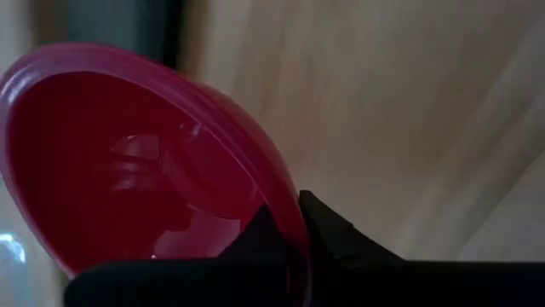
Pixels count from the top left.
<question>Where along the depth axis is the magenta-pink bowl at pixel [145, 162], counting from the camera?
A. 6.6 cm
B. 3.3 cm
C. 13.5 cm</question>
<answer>C</answer>
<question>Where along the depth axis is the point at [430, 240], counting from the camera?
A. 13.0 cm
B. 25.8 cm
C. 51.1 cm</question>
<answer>A</answer>
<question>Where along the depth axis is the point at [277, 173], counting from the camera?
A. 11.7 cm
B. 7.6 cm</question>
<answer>B</answer>
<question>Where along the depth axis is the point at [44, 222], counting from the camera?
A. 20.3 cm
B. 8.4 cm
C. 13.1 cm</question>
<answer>C</answer>
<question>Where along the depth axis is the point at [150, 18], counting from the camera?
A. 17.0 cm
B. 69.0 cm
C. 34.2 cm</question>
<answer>A</answer>
